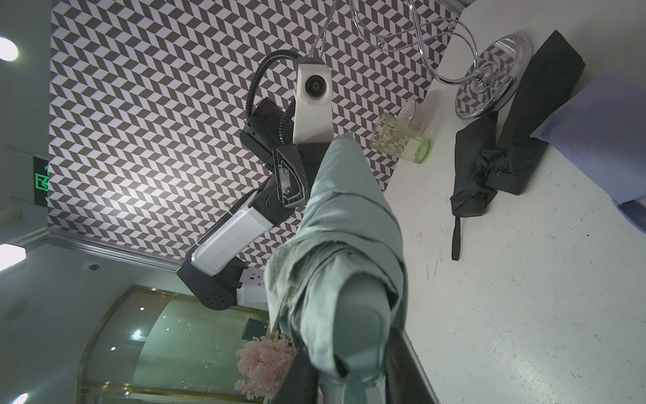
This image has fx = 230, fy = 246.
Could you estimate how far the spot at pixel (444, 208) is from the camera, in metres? The camera is 0.438 m from the spot at pixel (444, 208).
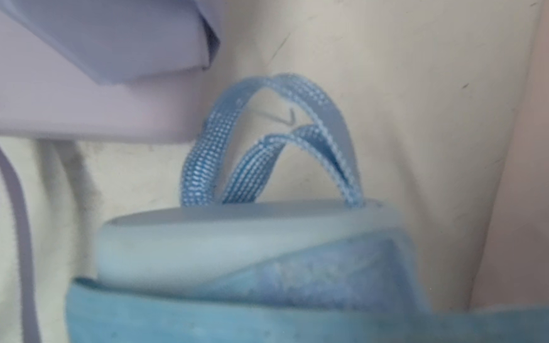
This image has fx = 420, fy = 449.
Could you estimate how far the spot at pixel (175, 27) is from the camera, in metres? The camera is 0.092 m from the spot at pixel (175, 27).
